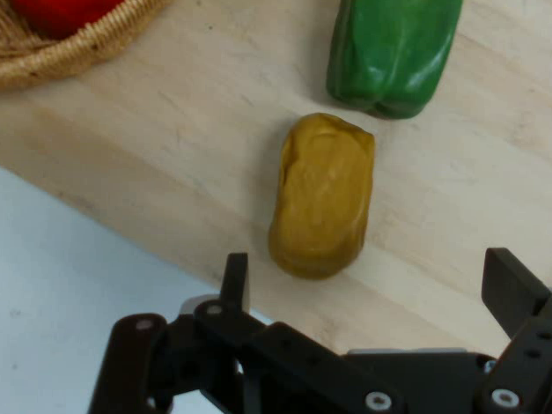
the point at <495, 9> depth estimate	342 mm
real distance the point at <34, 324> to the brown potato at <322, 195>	183 mm
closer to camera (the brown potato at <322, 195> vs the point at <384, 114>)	the brown potato at <322, 195>
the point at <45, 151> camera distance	323 mm
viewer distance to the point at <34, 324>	311 mm
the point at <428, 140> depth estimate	330 mm
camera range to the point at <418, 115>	332 mm
